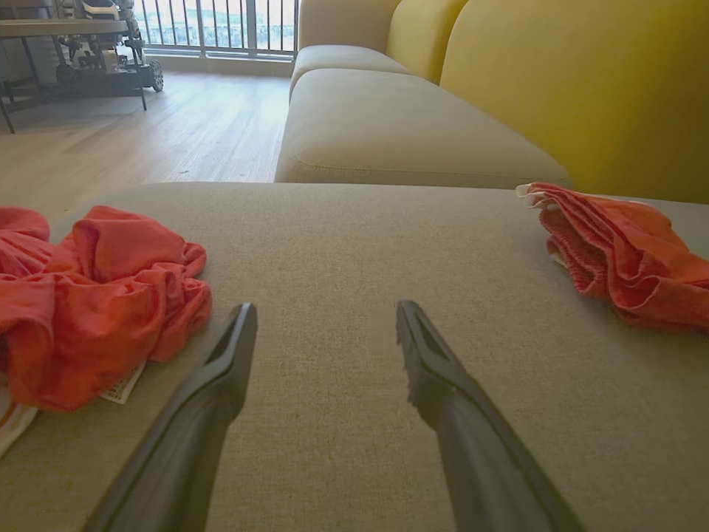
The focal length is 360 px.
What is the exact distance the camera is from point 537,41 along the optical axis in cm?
93.4

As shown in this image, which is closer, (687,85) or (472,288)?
(472,288)

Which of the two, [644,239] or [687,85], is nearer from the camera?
[644,239]

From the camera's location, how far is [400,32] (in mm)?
2223

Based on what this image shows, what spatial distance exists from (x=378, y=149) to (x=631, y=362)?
53.7 cm

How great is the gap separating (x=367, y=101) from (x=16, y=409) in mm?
989

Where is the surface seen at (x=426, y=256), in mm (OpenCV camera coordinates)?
(62, -8, 323)

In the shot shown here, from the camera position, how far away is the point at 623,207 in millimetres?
312

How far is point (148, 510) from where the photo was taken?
4.9cm

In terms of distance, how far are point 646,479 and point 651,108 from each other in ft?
2.214

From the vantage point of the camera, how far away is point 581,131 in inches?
30.16

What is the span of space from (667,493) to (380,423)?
5.97 inches

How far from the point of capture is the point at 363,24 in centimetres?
255.9

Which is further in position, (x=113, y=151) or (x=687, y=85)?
(x=113, y=151)

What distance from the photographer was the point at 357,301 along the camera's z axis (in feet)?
0.876

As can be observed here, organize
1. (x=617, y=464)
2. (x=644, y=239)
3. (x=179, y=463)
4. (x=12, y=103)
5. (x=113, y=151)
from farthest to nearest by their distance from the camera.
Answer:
(x=12, y=103), (x=113, y=151), (x=644, y=239), (x=617, y=464), (x=179, y=463)

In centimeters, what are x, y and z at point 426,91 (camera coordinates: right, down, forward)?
(23.4, -57.2, 122.4)

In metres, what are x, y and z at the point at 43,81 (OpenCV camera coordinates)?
(-2.102, -1.259, 2.253)

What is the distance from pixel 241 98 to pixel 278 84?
0.665m

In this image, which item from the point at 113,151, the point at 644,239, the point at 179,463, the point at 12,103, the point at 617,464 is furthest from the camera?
the point at 12,103

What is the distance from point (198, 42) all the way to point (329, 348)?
4.192 meters

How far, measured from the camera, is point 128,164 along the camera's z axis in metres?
1.436

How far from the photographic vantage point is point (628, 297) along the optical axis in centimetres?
25.3
